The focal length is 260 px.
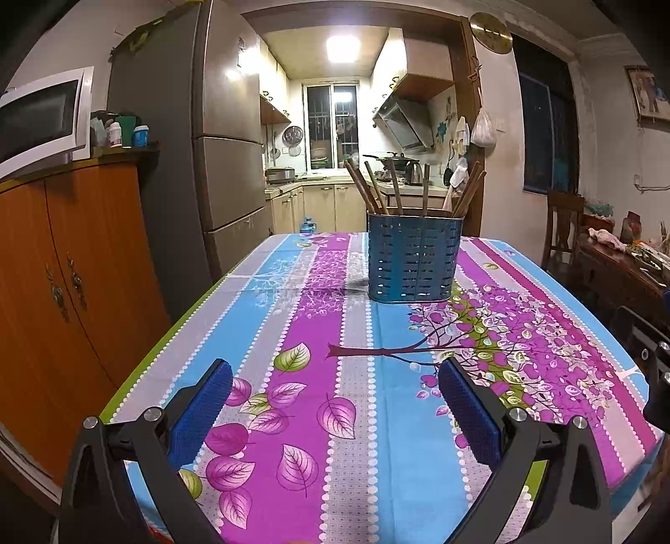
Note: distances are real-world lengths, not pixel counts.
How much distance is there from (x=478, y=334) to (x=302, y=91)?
12.401 feet

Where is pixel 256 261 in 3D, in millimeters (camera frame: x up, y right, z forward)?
(58, -189, 605)

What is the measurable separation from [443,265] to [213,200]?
0.79 meters

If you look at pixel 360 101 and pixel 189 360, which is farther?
pixel 360 101

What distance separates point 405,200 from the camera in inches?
65.73

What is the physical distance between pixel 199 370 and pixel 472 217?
1.70 metres

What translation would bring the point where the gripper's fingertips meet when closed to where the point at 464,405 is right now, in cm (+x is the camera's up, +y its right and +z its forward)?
(-0.7, 4.6, -5.6)

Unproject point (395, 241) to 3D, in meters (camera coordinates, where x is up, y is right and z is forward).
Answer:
(0.063, 0.089, 0.364)

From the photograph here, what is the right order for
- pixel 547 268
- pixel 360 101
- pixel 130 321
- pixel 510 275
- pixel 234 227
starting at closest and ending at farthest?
pixel 510 275
pixel 130 321
pixel 234 227
pixel 547 268
pixel 360 101

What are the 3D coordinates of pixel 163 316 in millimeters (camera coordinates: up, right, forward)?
(-124, -682, 870)

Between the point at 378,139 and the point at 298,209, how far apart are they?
1.59m

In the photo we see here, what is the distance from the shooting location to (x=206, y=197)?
0.79 metres

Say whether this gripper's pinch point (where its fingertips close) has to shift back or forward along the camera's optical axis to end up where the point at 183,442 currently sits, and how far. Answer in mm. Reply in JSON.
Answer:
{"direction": "back", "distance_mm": 75}

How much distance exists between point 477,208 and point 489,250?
986mm

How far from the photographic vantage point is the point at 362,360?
11.62 inches

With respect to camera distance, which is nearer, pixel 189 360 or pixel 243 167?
pixel 189 360

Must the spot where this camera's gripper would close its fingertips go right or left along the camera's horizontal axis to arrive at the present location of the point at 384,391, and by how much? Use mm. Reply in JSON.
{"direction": "right", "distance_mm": 53}

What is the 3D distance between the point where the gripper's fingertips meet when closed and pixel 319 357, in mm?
181

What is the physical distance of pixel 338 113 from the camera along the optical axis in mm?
3058

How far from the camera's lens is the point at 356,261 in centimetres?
57.0

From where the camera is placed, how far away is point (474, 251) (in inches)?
24.53

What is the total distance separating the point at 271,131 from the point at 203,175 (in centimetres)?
286.6

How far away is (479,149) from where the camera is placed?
1243 millimetres

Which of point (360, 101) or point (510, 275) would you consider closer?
point (510, 275)

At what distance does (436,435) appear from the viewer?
19.4 cm

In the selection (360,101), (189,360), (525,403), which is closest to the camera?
(525,403)

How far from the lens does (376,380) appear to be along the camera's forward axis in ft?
0.87
